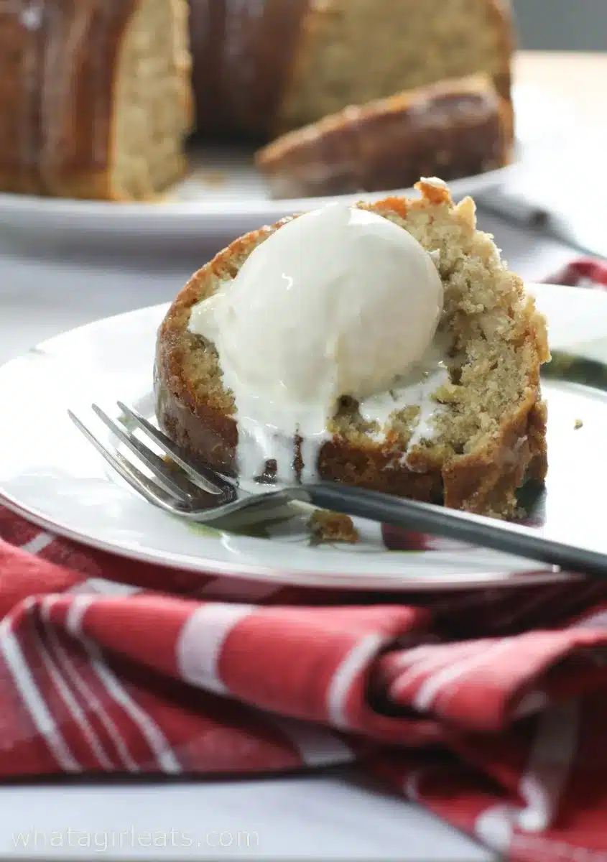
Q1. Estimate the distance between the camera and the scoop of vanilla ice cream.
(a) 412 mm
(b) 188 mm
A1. (a) 412 mm

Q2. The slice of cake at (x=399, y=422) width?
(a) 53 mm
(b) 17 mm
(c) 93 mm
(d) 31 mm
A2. (c) 93 mm

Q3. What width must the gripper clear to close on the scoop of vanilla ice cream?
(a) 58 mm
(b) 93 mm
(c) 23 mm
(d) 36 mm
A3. (a) 58 mm

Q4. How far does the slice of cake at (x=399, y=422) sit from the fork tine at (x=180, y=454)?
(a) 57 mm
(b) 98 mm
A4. (a) 57 mm

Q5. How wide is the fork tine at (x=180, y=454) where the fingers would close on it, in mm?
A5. 4 mm

